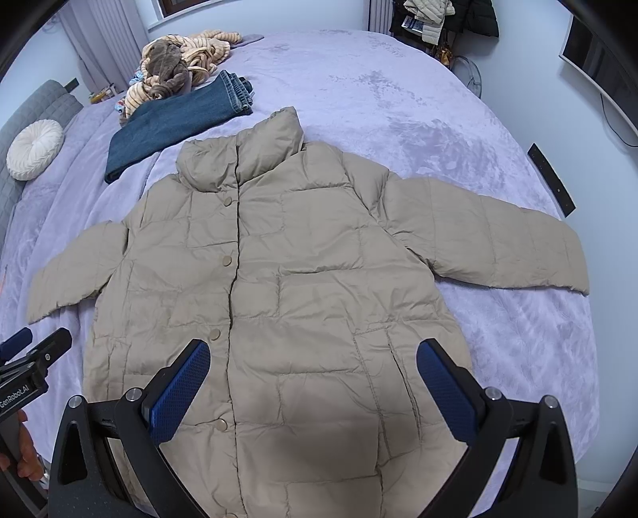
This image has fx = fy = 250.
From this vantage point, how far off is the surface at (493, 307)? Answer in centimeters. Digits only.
27.3

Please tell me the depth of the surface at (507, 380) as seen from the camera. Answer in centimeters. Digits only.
22.8

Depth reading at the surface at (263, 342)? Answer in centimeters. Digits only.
25.2

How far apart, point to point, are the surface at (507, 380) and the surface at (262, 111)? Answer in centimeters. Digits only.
69.4

